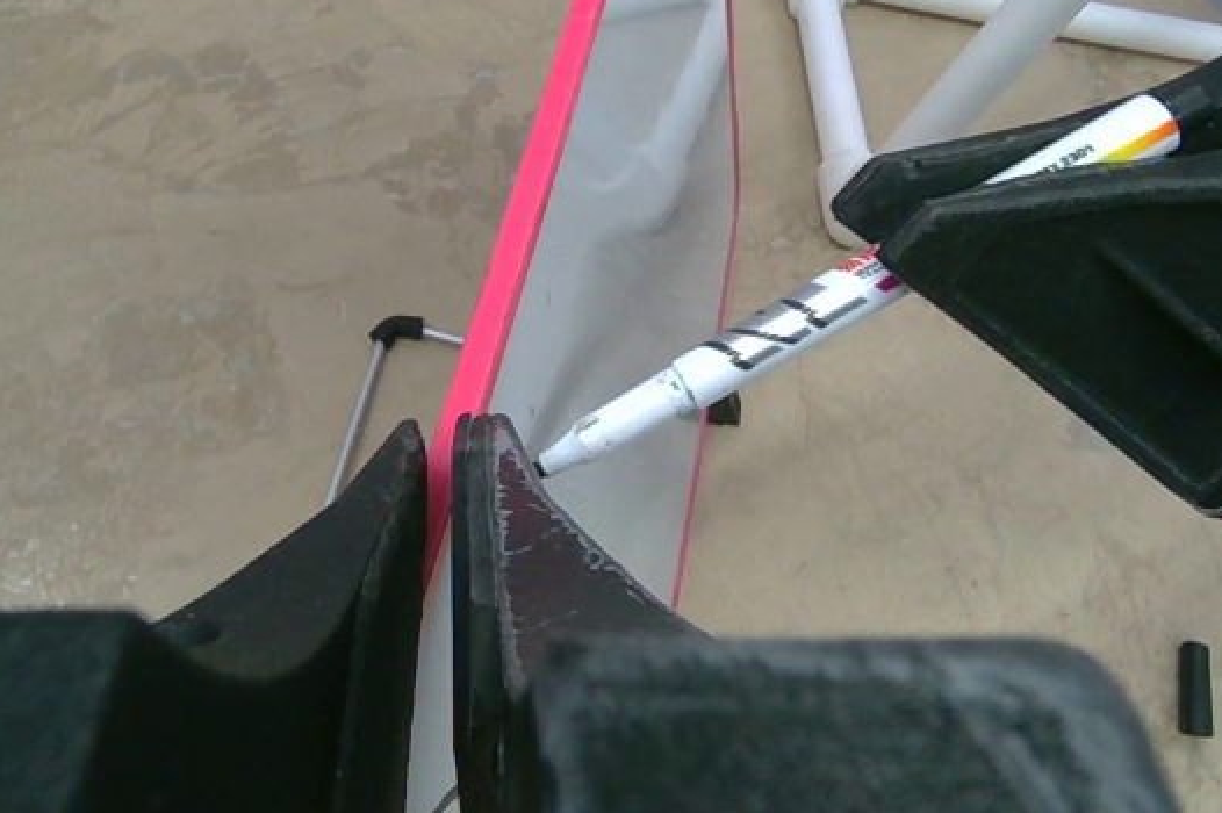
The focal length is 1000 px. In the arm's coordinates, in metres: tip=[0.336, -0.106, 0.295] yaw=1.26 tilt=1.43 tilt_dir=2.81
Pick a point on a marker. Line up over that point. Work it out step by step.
Marker: pixel (1134, 133)
Going straight down, the gripper lands at: (371, 734)
Offset right in the image ≈ 0.107 m
Offset up in the image ≈ 0.046 m
Image right, in the arm's axes = (cos(yaw), sin(yaw)) = (cos(1.26), sin(1.26)) = (0.306, 0.952)
Image up, in the arm's axes = (-sin(yaw), cos(yaw)) = (-0.952, 0.306)
Move = offset right * image right + offset up * image up = 0.107 * (0.306, 0.952) + 0.046 * (-0.952, 0.306) = (-0.011, 0.116) m
New position = tip + move = (0.336, -0.106) + (-0.011, 0.116) = (0.325, 0.010) m
Length of the move = sqrt((-0.011)^2 + 0.116^2) = 0.117 m
Lined up to begin with (within 0.02 m)? 0.117 >= 0.02, so no
